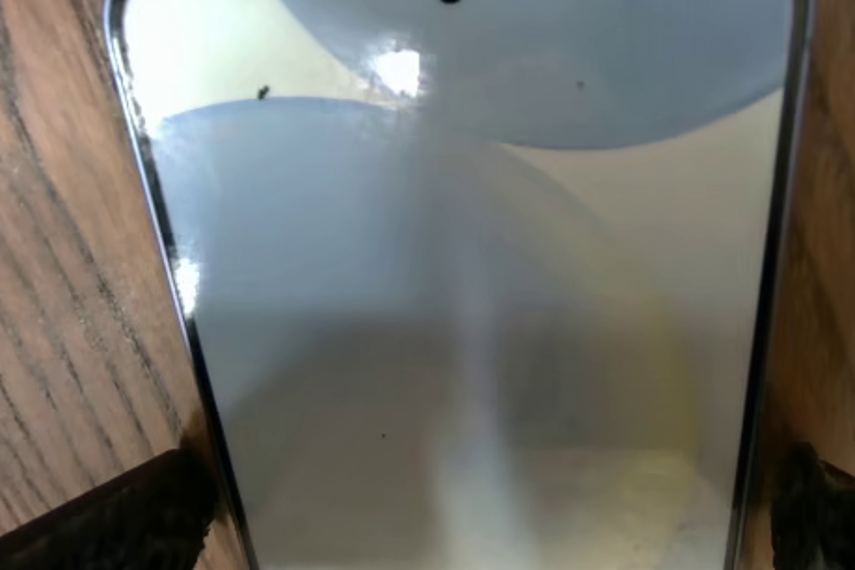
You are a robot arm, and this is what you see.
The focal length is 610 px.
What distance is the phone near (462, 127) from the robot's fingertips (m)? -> 0.057 m.
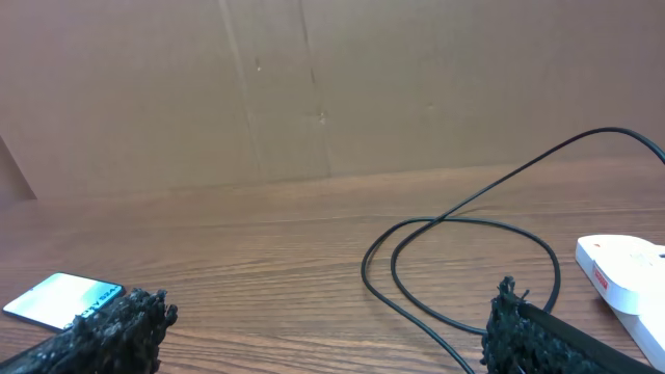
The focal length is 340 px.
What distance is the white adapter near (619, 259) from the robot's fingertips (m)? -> 0.304 m.
